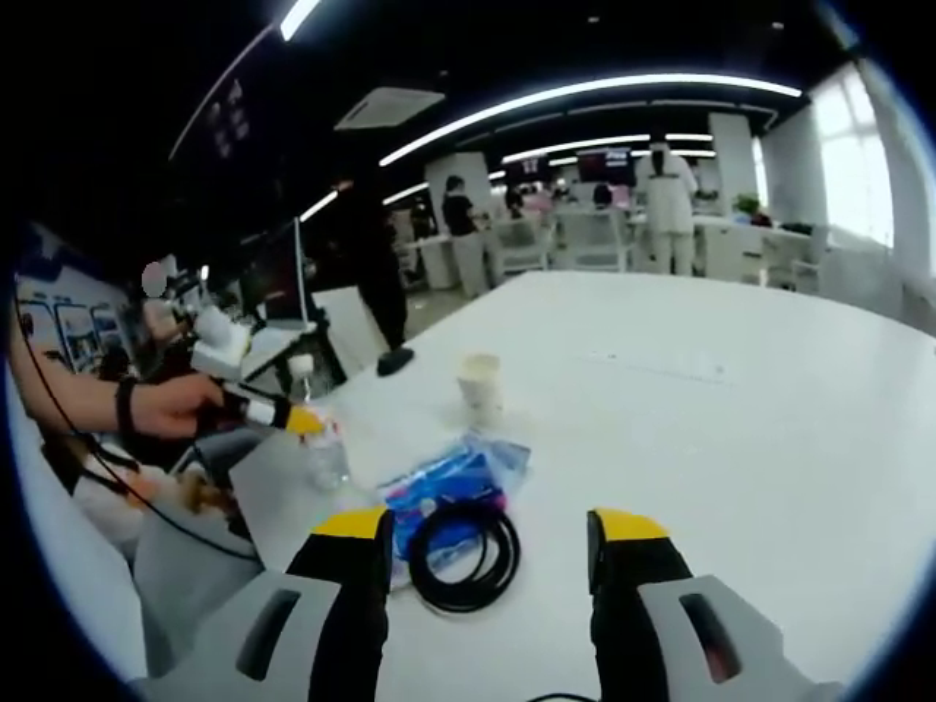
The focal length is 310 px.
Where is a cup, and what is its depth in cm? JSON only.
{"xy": [478, 376], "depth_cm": 40.4}
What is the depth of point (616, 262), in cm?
221.9
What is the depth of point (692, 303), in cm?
64.3
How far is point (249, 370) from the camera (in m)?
0.503
